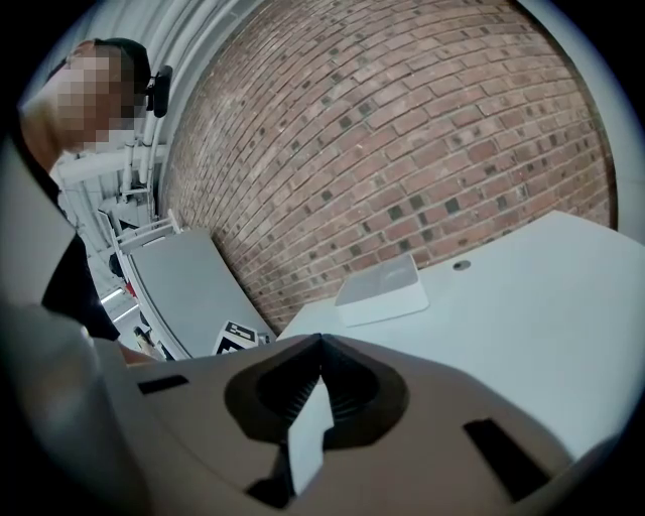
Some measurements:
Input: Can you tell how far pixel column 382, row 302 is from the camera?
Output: 37.5 cm
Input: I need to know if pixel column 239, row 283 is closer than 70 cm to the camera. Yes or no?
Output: no
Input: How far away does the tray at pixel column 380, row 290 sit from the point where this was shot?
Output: 38.9 cm
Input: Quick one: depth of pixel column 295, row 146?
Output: 50.3 cm
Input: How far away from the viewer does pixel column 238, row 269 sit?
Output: 97.5 cm
